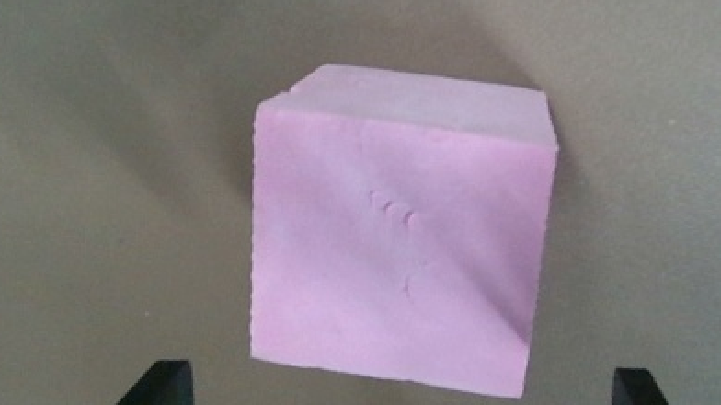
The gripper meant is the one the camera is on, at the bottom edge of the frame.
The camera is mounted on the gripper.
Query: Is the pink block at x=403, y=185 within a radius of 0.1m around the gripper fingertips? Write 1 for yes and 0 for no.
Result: 1
